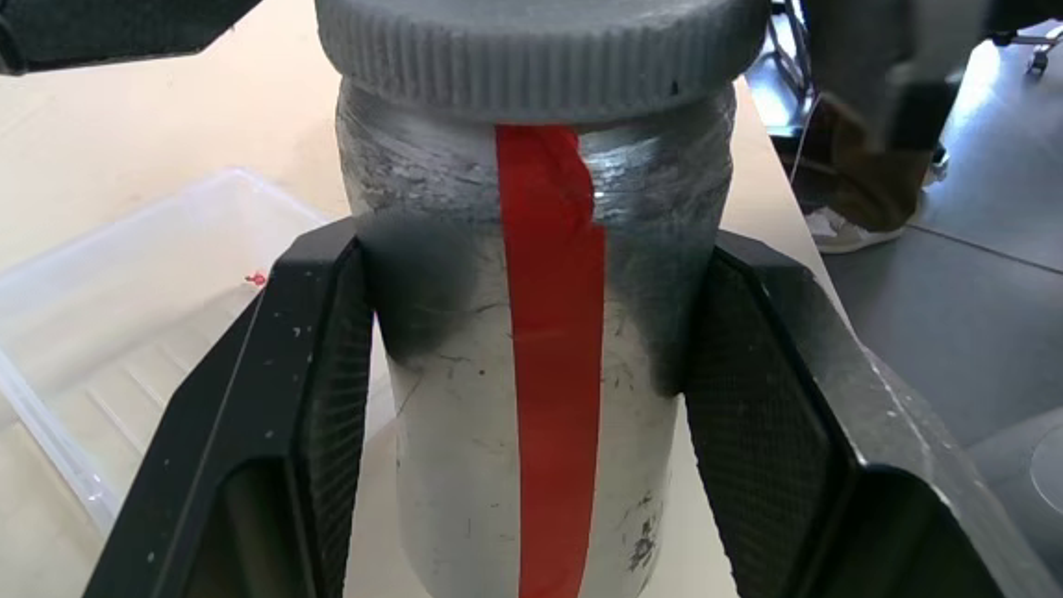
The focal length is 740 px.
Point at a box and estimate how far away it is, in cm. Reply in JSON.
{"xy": [100, 339], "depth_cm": 26.9}
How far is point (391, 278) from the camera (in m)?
0.082
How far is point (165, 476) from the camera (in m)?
0.060
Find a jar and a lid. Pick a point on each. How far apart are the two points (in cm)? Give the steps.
Jar: pixel (536, 378), depth: about 7.8 cm
Lid: pixel (539, 2), depth: about 6.6 cm
Offset in the image plane: about 3.7 cm
Depth offset = 7.8 - 6.6 = 1.2 cm
Distance = sqrt(offset in the image plane^2 + depth offset^2) = sqrt(3.7^2 + 1.2^2) = 3.9 cm
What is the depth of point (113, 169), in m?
0.361
